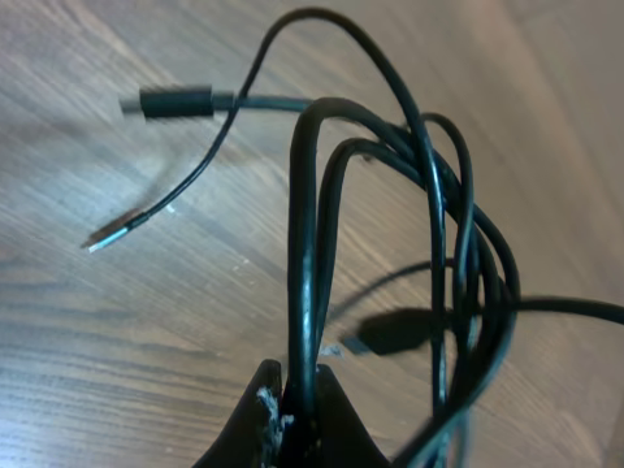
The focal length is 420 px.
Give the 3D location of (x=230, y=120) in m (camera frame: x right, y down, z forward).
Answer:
(-0.066, -0.092, 0.340)

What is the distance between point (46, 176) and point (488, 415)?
1.977 ft

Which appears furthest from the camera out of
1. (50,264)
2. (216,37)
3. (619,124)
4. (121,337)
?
(619,124)

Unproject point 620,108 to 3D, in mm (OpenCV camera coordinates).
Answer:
(437, -178, 600)

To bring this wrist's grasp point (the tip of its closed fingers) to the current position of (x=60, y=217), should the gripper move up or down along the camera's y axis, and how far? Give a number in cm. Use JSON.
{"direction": "up", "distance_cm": 4.5}

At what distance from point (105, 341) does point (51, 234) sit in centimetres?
8.4

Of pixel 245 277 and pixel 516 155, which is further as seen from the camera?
pixel 516 155

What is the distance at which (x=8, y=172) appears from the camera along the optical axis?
0.259m

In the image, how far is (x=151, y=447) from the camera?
32.6cm

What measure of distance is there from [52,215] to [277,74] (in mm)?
208

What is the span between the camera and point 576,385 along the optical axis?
29.29 inches

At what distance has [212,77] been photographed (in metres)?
0.329

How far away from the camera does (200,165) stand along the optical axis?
1.077 feet

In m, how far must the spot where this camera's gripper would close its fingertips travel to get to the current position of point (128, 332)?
0.255

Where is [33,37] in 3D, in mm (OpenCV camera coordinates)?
(-176, -125, 261)

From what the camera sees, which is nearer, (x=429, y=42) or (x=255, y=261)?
(x=255, y=261)

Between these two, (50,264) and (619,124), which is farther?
(619,124)

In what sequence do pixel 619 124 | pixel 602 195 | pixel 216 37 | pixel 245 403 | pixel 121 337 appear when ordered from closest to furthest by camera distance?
pixel 245 403 → pixel 121 337 → pixel 216 37 → pixel 619 124 → pixel 602 195

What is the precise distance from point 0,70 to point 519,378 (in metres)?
0.701

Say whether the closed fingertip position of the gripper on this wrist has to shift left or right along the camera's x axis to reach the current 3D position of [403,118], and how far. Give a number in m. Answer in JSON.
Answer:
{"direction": "right", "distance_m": 0.100}

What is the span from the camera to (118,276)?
302 millimetres

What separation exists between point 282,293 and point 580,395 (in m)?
0.669

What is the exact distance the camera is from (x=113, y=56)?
0.945 feet

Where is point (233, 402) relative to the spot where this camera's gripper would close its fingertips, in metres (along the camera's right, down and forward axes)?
(-0.065, 0.112, 0.268)

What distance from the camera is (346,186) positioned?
41.3cm

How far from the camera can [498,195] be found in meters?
0.562

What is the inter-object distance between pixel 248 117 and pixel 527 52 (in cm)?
43.6
